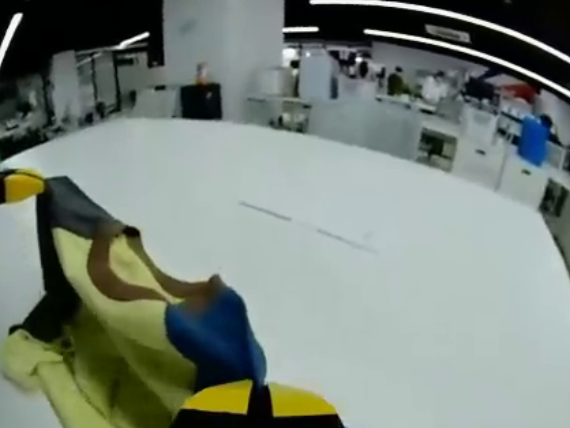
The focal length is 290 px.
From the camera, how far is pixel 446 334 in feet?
0.957

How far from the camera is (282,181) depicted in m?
0.665

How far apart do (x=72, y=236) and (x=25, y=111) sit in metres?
5.733

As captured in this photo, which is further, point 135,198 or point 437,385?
point 135,198

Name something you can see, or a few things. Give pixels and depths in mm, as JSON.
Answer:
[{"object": "table", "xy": [428, 307], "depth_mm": 334}, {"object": "garment", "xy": [122, 321], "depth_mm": 137}]

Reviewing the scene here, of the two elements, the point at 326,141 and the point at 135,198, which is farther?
the point at 326,141

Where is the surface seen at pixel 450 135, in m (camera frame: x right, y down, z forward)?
(1.226, -0.605, 1.842)

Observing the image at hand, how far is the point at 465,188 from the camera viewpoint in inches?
29.85

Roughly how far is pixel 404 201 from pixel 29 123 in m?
5.792

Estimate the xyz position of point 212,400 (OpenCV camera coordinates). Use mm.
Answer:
(-24, 64, 82)

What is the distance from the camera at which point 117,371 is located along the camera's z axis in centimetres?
20.9

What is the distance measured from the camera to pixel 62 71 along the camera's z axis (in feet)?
12.168

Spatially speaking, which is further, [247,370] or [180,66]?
[180,66]

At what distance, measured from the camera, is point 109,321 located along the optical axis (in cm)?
13.8

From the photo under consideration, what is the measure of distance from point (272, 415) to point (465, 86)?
630.0 centimetres

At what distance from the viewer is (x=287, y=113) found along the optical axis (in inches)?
124.21

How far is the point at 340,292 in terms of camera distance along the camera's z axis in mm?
353

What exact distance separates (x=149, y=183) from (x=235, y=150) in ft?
1.077
